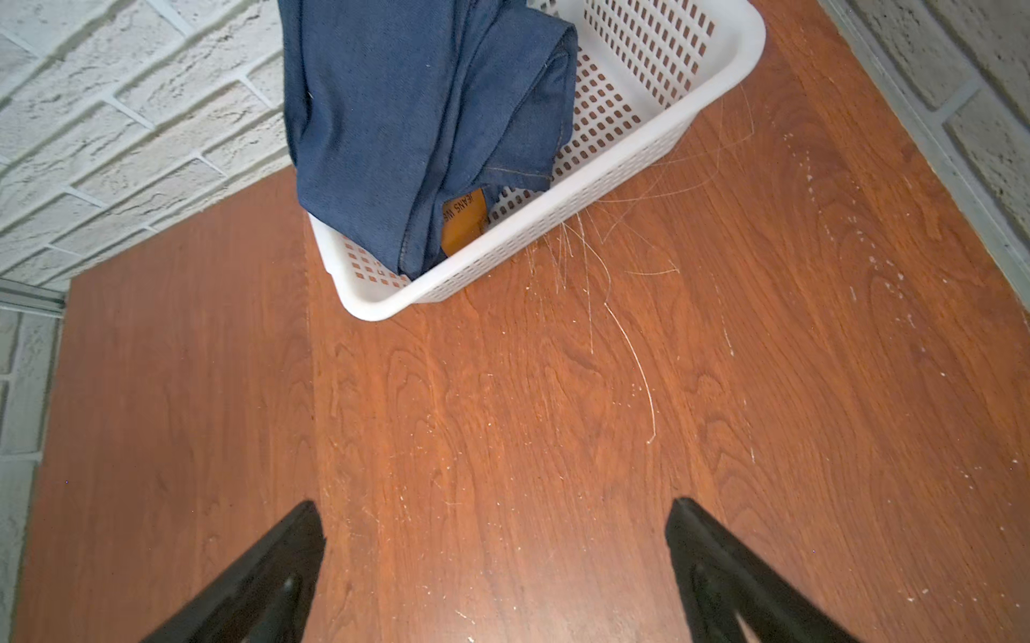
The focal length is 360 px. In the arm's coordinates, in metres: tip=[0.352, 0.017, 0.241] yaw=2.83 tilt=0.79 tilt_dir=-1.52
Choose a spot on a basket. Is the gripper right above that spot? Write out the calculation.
Basket: at (641, 139)
Going straight down, the gripper lands at: (584, 447)
Gap right in the image ≈ 0.060 m
Gap up in the image ≈ 0.191 m
Image right, in the arm's axes = (cos(yaw), sin(yaw)) = (cos(2.83), sin(2.83)) = (-0.952, 0.307)
Image up, in the arm's axes = (-sin(yaw), cos(yaw)) = (-0.307, -0.952)
Move = gap right × image right + gap up × image up = 0.060 × (-0.952, 0.307) + 0.191 × (-0.307, -0.952) = (-0.116, -0.163) m
Goal = tip + move = (0.352, 0.017) + (-0.116, -0.163) = (0.236, -0.146) m
Distance to move = √((-0.116)² + (-0.163)²) = 0.200 m
Lined up (within 0.02 m)? 0.200 ≥ 0.02, so no
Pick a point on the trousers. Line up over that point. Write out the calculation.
Trousers: at (413, 111)
Going straight down, the gripper lands at: (584, 447)
Gap right in the image ≈ -0.114 m
Gap up in the image ≈ 0.260 m
Image right, in the arm's axes = (cos(yaw), sin(yaw)) = (cos(2.83), sin(2.83)) = (-0.952, 0.307)
Image up, in the arm's axes = (-sin(yaw), cos(yaw)) = (-0.307, -0.952)
Move = gap right × image right + gap up × image up = -0.114 × (-0.952, 0.307) + 0.260 × (-0.307, -0.952) = (0.029, -0.283) m
Goal = tip + move = (0.352, 0.017) + (0.029, -0.283) = (0.381, -0.266) m
Distance to move = √(0.029² + (-0.283)²) = 0.284 m
Lined up already (within 0.02 m)? 0.284 ≥ 0.02, so no
